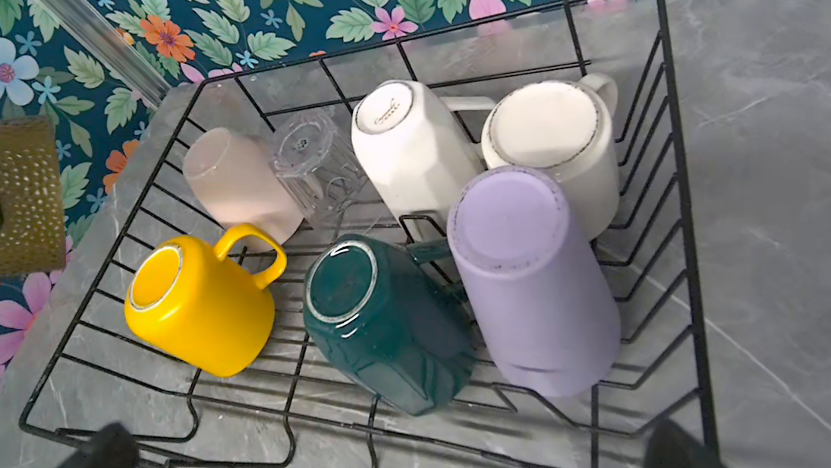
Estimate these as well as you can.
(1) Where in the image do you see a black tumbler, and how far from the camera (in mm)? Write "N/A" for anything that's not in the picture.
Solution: N/A
